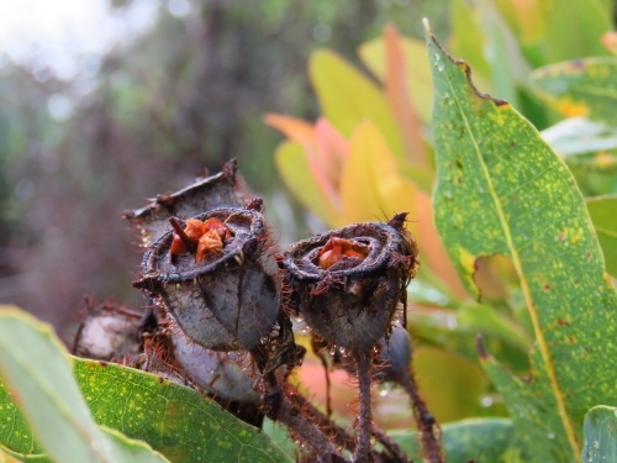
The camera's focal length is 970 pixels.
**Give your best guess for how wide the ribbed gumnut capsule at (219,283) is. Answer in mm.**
16 mm.

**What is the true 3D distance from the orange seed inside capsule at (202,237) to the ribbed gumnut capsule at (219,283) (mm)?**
6 mm.

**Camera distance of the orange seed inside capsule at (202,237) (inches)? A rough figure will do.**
4 in.

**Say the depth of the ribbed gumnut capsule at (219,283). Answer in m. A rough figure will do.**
0.11 m.

